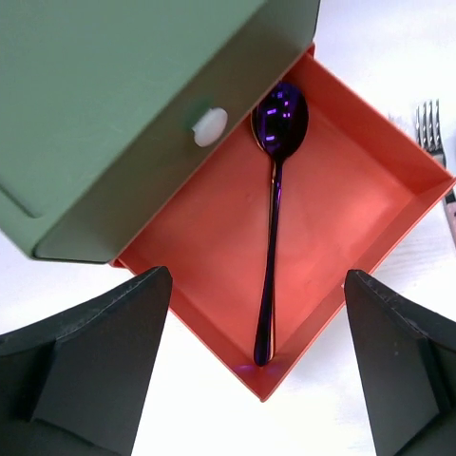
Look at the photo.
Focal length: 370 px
Which of these two is further from the camera: the orange-red drawer at (351,200), the white knob at (208,125)?
The orange-red drawer.

